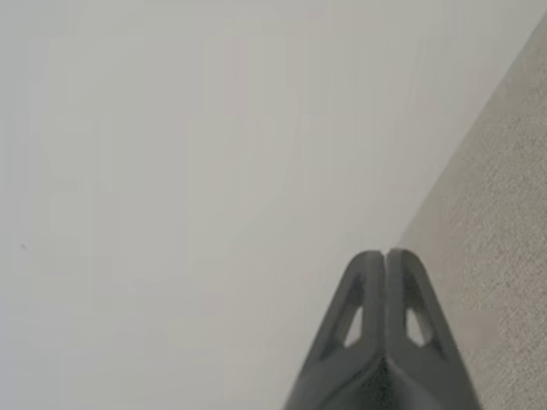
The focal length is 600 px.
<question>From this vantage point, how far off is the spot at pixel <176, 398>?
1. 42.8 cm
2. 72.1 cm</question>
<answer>2.</answer>
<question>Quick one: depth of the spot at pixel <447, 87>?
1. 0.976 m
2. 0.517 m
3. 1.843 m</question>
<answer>2.</answer>
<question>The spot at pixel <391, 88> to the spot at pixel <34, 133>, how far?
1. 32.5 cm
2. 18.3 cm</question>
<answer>1.</answer>
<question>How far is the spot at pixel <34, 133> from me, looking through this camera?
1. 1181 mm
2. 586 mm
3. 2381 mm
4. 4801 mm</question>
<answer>2.</answer>
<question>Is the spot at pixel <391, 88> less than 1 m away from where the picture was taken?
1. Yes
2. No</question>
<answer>1.</answer>
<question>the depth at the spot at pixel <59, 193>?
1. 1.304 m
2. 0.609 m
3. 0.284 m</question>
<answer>2.</answer>
